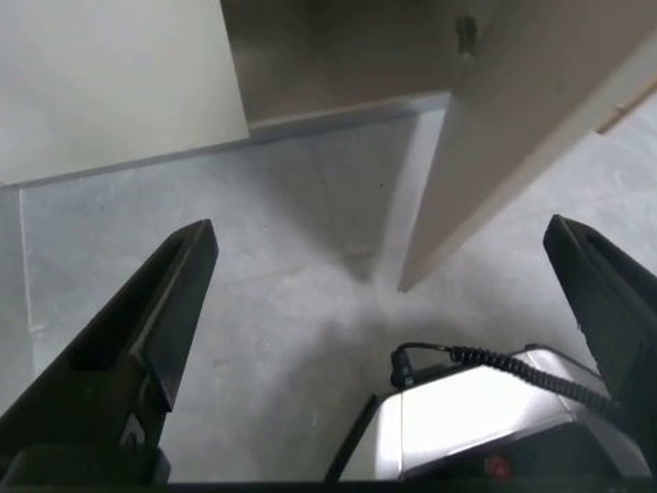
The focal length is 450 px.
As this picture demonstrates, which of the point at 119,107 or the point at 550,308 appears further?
the point at 550,308

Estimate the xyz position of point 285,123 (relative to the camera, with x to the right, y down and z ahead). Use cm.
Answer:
(-7.5, -21.1, 76.9)

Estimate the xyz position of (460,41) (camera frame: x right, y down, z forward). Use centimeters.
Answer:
(22.1, -34.4, 73.2)

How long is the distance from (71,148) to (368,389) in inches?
24.21

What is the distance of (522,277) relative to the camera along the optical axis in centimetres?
85.6

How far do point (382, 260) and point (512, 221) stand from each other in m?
0.29

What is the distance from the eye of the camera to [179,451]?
0.75 meters

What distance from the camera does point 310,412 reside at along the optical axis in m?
0.77

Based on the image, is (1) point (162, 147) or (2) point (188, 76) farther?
(1) point (162, 147)

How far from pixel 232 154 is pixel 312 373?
443 millimetres

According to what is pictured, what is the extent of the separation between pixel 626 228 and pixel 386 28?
0.64m

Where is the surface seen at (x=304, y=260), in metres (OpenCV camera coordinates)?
(-0.045, 0.027, 0.837)

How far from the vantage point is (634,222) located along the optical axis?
0.91 meters

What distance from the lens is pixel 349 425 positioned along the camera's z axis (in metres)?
0.76

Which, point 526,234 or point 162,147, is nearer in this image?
point 162,147

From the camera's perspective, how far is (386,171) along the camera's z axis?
0.89m

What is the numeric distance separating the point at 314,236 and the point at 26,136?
0.47m

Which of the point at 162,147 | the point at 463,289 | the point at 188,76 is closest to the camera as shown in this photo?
the point at 188,76

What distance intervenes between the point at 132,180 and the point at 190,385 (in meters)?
0.40

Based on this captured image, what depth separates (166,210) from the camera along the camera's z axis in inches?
33.02

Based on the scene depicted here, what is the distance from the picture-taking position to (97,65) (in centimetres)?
54.0

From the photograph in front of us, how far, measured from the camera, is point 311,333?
0.80 meters

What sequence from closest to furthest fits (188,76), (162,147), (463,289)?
(188,76)
(162,147)
(463,289)
